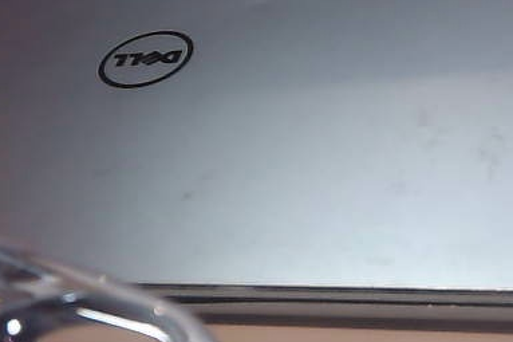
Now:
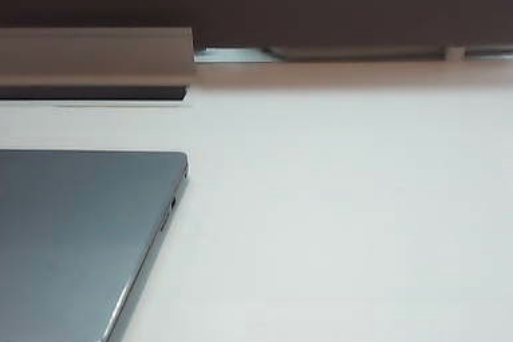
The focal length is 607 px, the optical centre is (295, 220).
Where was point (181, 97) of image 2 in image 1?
out of view
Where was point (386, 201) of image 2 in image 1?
out of view
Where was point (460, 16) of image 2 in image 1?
out of view
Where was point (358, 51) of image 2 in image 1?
out of view
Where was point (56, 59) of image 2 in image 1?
out of view
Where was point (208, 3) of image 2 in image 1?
out of view
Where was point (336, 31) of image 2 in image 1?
out of view
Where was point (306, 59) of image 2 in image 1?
out of view
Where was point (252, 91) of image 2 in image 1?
out of view
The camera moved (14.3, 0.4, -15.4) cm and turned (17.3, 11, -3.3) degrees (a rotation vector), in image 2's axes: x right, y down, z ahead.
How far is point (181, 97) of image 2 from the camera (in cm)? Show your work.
In image 1: out of view, so can't triangulate
Depth ≈ 66.0 cm
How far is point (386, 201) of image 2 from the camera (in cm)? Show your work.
In image 1: out of view, so can't triangulate
Depth ≈ 46.2 cm
